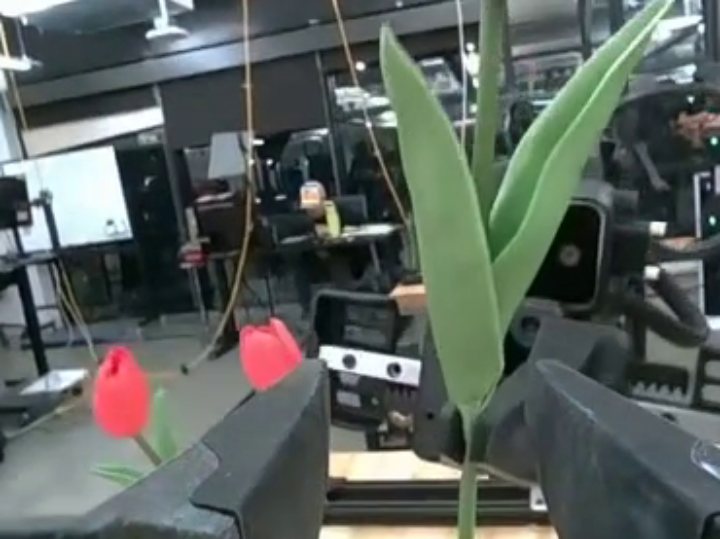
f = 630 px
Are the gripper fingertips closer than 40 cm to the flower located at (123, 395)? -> yes
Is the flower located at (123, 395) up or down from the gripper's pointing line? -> down
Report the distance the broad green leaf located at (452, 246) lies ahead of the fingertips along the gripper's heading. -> around 3 cm
